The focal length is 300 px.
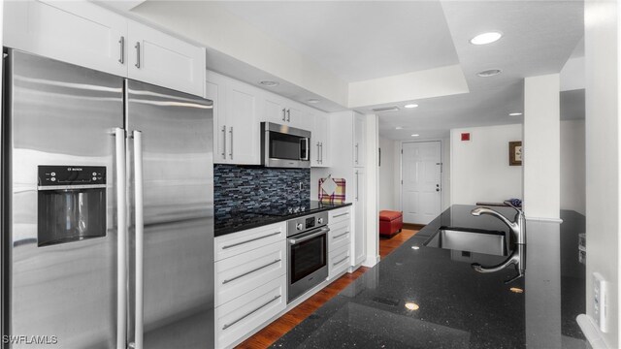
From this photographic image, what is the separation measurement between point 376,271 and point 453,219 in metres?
1.63

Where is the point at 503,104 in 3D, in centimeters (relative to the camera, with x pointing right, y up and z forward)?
(228, 83, 357)

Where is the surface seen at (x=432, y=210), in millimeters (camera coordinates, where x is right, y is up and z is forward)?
(2805, -838, 6953)

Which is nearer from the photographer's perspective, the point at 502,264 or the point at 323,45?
the point at 502,264

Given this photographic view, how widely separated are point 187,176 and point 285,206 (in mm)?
1813

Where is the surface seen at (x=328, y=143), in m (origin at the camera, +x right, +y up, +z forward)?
(0.23, 0.40, 3.95)

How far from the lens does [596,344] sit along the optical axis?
0.61 metres

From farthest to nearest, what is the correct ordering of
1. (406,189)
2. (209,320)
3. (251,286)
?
(406,189) → (251,286) → (209,320)

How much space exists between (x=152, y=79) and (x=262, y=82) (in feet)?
3.83

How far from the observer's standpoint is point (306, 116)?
3490 millimetres

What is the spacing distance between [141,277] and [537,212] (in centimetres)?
291

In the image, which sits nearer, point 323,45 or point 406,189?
point 323,45

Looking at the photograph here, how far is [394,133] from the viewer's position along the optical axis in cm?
609

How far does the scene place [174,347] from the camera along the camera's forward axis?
1.60 meters

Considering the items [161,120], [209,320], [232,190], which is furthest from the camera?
[232,190]

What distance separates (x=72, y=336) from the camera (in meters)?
1.21

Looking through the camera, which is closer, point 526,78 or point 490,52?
point 490,52

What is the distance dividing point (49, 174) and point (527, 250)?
2138mm

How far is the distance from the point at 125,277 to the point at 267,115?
6.19 ft

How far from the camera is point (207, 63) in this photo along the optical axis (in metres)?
2.21

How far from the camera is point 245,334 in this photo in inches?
88.4

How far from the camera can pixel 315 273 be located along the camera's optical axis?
3.07 m

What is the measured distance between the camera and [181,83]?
1.79 metres
